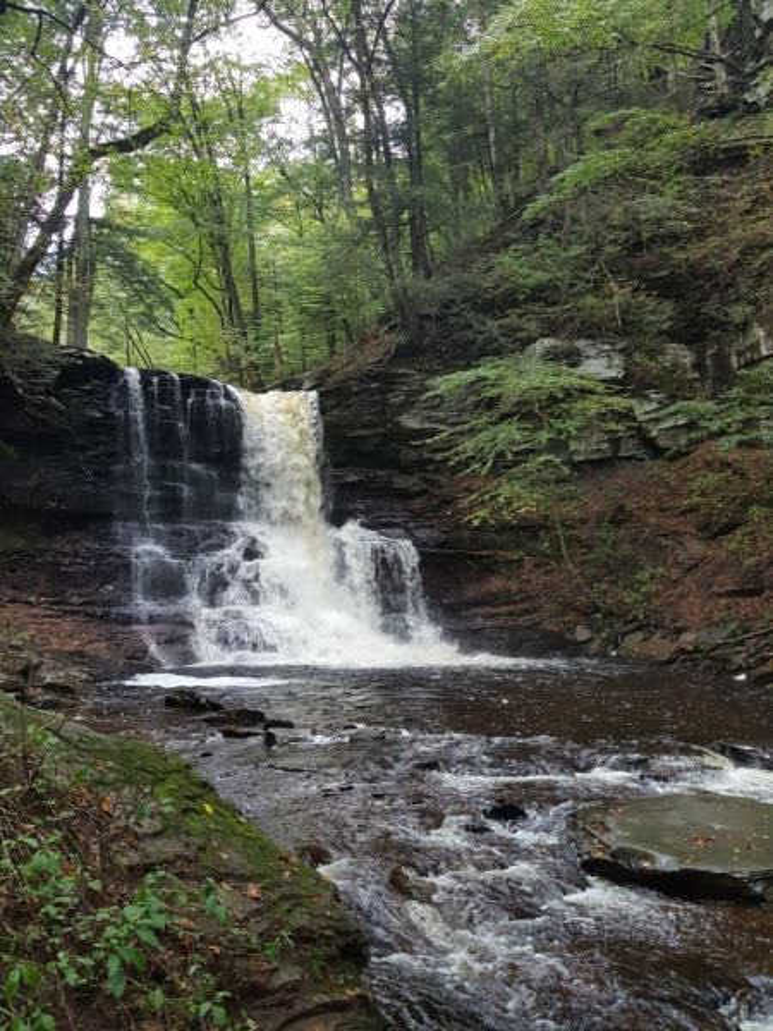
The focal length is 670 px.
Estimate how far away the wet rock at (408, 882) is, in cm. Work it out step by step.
Edges: (389, 873), (432, 898)
True size ≈ 30.2 cm
Apparent size = √((432 − 389)² + (898 − 873)²) = 50 px
Distance from the camera = focal length × true size ÷ apparent size = 670 × 30.2 ÷ 50 = 404.7 cm
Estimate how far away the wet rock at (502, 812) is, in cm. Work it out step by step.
Edges: (483, 813), (525, 811)
True size ≈ 32.7 cm
Apparent size = √((525 − 483)² + (813 − 811)²) = 42 px
Distance from the camera = focal length × true size ÷ apparent size = 670 × 32.7 ÷ 42 = 521.6 cm
